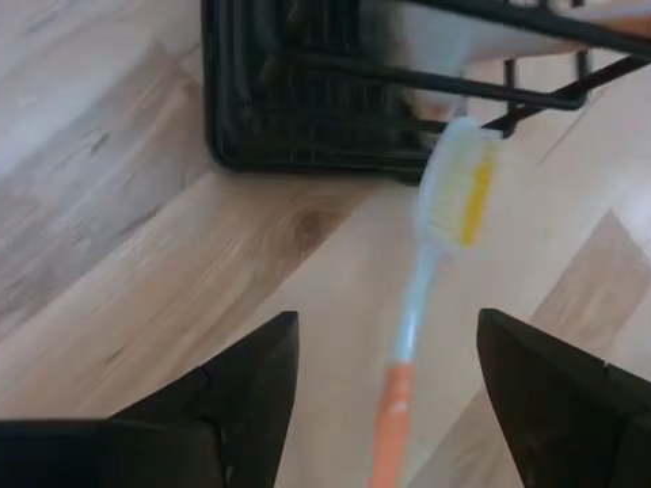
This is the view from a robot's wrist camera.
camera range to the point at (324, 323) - 15.5 centimetres
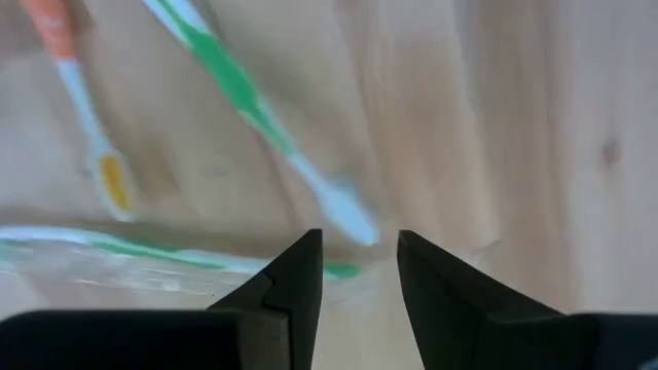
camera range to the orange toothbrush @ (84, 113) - 13.5 centimetres
